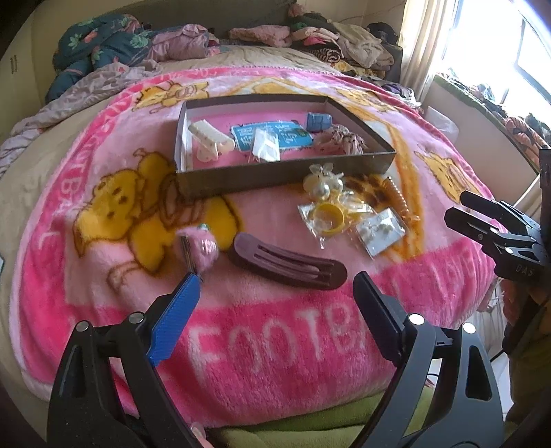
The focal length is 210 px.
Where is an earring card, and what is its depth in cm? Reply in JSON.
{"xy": [379, 231], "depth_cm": 22.1}
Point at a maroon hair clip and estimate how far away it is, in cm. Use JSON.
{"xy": [286, 264], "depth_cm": 18.8}
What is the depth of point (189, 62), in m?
0.780
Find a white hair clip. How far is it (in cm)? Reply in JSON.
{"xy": [210, 140], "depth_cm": 23.2}
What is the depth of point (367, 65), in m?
1.277
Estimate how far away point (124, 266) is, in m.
0.152
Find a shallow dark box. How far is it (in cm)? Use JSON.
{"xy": [282, 174], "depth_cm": 23.2}
